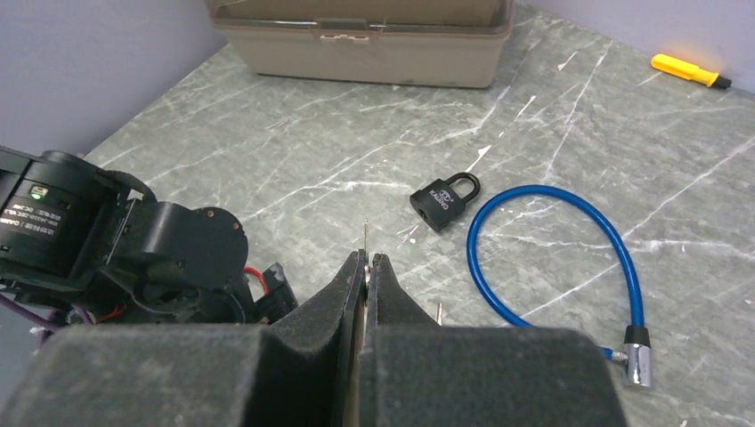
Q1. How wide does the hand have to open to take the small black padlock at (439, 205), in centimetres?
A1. Approximately 5.3 centimetres.

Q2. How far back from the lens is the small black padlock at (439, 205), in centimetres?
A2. Looks like 47.9 centimetres.

